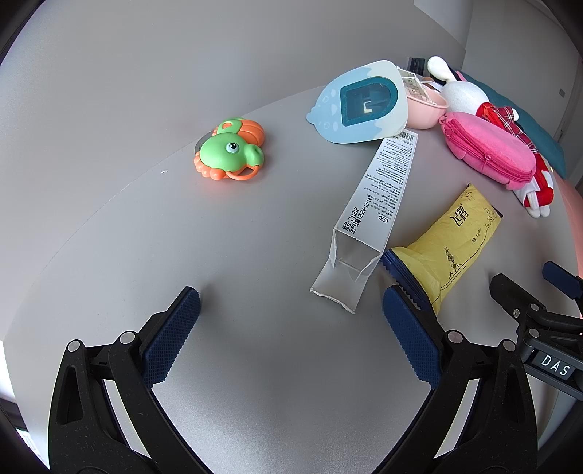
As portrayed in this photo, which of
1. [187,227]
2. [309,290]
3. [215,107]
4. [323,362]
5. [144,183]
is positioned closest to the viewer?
[323,362]

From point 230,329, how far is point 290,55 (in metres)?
0.30

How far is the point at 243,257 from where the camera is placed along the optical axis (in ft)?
0.44

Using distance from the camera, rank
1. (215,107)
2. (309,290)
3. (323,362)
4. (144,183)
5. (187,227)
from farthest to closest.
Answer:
1. (215,107)
2. (144,183)
3. (187,227)
4. (309,290)
5. (323,362)

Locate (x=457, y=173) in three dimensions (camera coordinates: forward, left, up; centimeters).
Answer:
(18.4, -17.3, 6.3)

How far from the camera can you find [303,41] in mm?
219

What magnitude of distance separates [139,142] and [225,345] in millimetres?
191

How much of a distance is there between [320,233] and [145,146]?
182 millimetres

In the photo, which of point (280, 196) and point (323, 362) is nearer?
point (323, 362)

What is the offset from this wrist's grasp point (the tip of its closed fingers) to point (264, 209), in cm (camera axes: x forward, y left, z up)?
(2.4, 1.9, 5.1)

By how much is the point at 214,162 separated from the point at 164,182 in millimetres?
64

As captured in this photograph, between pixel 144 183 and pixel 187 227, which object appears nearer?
pixel 187 227

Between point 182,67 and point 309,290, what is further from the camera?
point 182,67

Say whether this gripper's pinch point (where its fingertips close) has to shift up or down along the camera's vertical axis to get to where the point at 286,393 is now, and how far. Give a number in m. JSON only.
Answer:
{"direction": "down", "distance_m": 0.044}

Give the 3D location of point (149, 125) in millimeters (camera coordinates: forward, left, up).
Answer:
(163, 134, 101)

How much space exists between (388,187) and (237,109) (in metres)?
0.20

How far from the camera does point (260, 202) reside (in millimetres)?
159

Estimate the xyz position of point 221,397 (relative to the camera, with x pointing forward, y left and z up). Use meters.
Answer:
(0.087, 0.036, -0.083)

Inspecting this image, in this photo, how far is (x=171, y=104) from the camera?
167mm

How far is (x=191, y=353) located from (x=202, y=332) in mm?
14

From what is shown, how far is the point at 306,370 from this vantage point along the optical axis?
97 millimetres

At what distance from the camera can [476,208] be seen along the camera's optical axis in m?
0.14

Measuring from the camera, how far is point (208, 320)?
0.11 metres

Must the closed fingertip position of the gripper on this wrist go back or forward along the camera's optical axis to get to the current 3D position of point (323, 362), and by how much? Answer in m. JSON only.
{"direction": "back", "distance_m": 0.031}

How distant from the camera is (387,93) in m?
0.16

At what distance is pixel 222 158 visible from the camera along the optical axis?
150mm

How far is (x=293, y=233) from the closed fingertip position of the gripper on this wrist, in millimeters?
37
